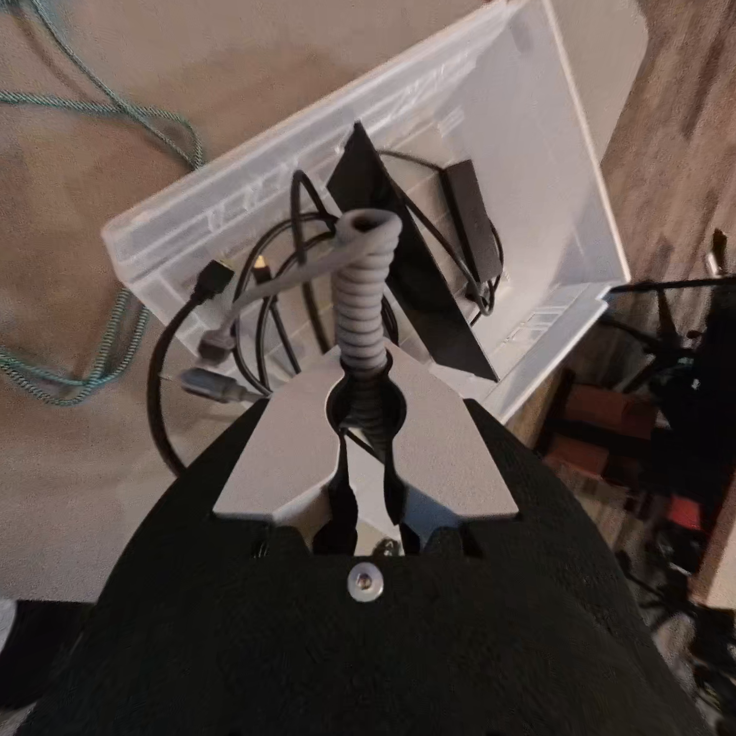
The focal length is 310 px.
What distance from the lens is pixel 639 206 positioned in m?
1.607

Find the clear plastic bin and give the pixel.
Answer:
[557,131]

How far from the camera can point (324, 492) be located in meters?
0.069

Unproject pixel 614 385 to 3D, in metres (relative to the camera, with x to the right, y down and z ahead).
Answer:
(1.376, 0.097, 1.725)

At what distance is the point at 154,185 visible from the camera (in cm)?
20.0

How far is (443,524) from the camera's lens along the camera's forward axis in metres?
0.065

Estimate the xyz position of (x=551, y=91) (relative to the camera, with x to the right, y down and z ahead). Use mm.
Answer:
(125, -189, 211)

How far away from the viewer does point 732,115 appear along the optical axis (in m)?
1.876

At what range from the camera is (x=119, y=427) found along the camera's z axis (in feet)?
0.684

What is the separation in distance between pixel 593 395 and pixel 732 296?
24.14 inches

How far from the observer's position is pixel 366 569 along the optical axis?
0.172 ft

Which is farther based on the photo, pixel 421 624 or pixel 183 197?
pixel 183 197

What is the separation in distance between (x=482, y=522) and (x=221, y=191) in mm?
163

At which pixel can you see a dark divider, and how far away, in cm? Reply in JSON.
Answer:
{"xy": [418, 278], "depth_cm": 22.7}

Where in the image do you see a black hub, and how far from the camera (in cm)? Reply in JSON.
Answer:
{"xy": [472, 227], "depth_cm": 28.6}

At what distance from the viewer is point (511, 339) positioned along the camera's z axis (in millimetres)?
275

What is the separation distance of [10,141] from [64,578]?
10.53 inches

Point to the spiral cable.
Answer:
(360, 294)

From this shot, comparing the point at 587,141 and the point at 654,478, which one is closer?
the point at 587,141

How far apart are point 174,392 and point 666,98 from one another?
2.574 m

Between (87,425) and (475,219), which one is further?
(475,219)
